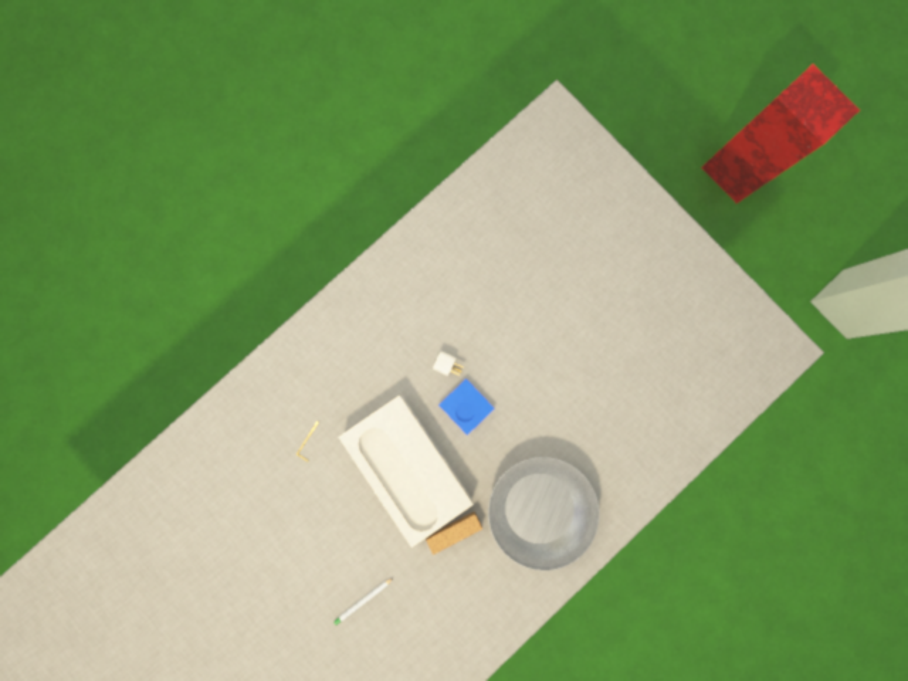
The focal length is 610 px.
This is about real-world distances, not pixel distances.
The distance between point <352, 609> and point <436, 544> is 6.5 inches.
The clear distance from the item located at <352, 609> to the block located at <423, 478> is 2.5 inches.
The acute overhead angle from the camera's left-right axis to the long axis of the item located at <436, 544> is 27 deg.
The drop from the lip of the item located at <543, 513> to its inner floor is 1.6 inches.
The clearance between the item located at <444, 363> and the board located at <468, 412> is 0.4 inches.
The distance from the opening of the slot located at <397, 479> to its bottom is 0.5 inches.
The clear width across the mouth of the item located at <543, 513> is 6.4 inches.
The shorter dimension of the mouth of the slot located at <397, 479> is 1.9 inches.
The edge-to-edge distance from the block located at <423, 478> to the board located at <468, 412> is 1.5 inches.
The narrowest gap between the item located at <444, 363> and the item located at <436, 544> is 8.3 inches.
